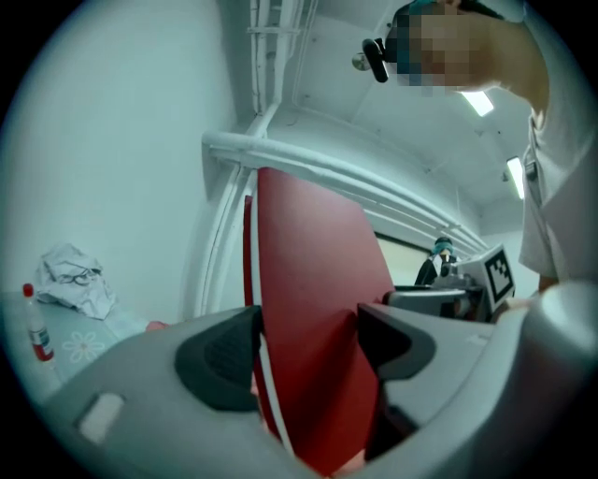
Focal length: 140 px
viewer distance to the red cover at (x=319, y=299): 0.3 feet.
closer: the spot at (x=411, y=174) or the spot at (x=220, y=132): The spot at (x=220, y=132).
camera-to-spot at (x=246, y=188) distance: 4.3 feet.
